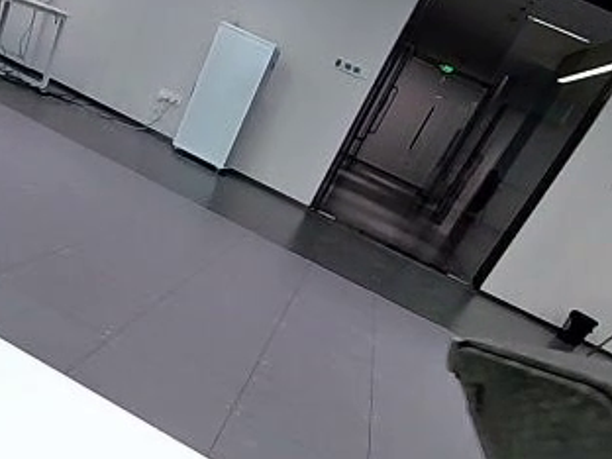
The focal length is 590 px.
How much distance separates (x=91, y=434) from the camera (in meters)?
0.36

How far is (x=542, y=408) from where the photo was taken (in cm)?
7.9

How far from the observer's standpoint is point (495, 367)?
0.293 ft

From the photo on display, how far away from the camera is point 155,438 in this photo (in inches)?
15.39

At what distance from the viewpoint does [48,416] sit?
1.179ft

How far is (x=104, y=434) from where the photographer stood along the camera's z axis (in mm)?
370

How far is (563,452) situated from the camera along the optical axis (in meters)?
0.07
